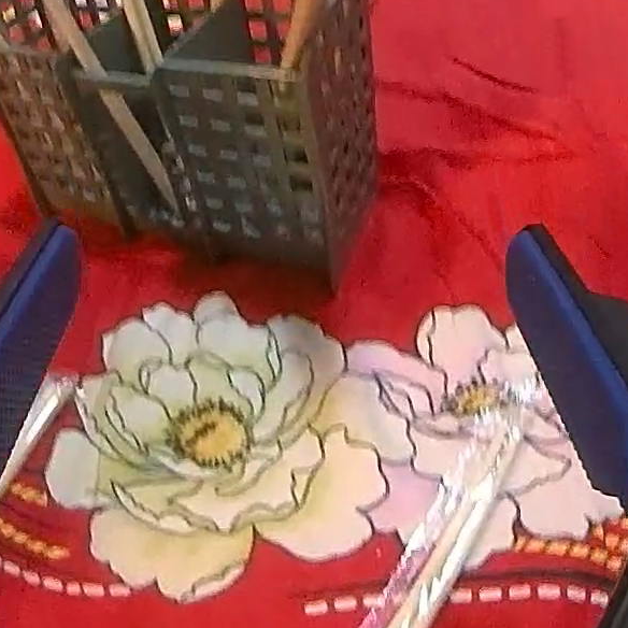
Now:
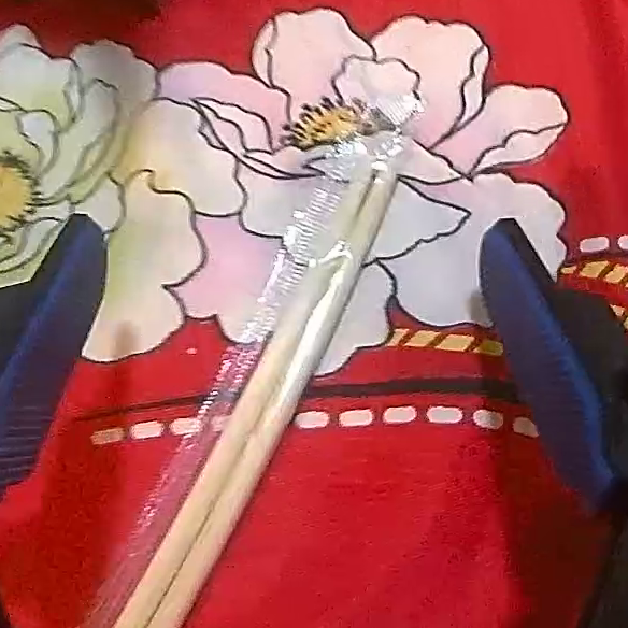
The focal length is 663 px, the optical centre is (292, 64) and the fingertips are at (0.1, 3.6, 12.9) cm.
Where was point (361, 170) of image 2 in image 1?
[498, 433]
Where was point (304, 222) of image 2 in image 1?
[458, 467]
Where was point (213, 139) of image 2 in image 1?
[390, 405]
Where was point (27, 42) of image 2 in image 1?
[228, 308]
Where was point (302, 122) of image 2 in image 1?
[456, 395]
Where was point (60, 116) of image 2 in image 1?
[264, 376]
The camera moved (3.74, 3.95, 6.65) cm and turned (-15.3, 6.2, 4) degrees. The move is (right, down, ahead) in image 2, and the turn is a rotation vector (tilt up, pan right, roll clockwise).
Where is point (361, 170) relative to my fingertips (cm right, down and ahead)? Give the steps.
In image 1: (498, 433)
Lens distortion: too large to triangulate
Depth by eye ≈ 15.7 cm
Right of the camera = (x − centre x) × depth / focal length = (361 − 292) × 15.7 / 663 = 1.6 cm
Down from the camera = (y − centre y) × depth / focal length = (170 − 64) × 15.7 / 663 = 2.5 cm
From the fingertips = (right, down, depth) − fingertips = (1.6, 2.5, 15.7) − (0.1, 3.6, 12.9) = (1.5, -1.1, 2.8) cm
Between the fingers? no
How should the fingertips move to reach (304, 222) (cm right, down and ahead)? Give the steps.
In image 1: (458, 467)
Lens distortion: too large to triangulate
Depth by eye ≈ 15.0 cm
Right of the camera = (x − centre x) × depth / focal length = (304 − 292) × 15.0 / 663 = 0.3 cm
Down from the camera = (y − centre y) × depth / focal length = (222 − 64) × 15.0 / 663 = 3.6 cm
From the fingertips = (right, down, depth) − fingertips = (0.3, 3.6, 15.0) − (0.1, 3.6, 12.9) = (0.2, 0.0, 2.1) cm
Between the fingers? no
